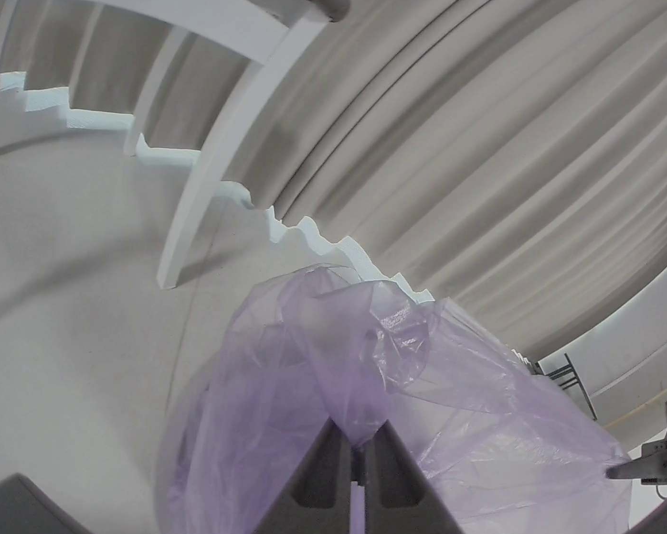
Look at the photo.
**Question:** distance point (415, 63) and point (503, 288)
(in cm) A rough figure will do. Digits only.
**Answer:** 109

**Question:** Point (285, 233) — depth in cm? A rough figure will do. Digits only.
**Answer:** 70

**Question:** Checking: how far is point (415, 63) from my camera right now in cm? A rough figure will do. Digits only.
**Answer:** 41

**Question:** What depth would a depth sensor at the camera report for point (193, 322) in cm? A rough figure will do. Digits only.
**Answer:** 37

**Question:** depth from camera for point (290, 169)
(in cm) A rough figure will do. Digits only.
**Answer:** 57

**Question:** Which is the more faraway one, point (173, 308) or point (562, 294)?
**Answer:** point (562, 294)

